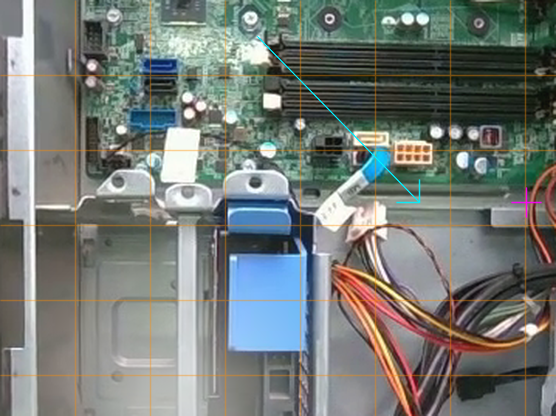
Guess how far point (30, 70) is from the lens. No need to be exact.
151 mm
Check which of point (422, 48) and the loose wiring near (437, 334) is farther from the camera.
Point (422, 48)
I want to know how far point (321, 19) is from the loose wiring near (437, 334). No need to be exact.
163 mm
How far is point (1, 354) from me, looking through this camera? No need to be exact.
144 mm
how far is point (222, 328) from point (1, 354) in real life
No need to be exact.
57 mm
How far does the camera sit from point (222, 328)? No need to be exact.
165 mm
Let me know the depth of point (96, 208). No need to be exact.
183 mm
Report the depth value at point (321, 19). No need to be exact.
312 mm
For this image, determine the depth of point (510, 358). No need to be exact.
325 mm
